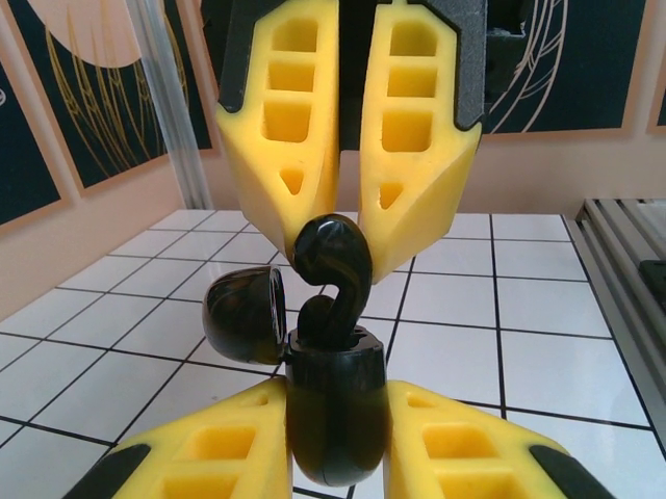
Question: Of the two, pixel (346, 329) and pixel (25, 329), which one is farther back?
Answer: pixel (25, 329)

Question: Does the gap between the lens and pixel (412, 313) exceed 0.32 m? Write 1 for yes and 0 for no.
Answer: 1

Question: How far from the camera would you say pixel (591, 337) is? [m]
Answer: 0.380 m

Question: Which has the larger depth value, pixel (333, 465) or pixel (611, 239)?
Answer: pixel (611, 239)

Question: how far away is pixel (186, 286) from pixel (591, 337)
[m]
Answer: 0.473 m

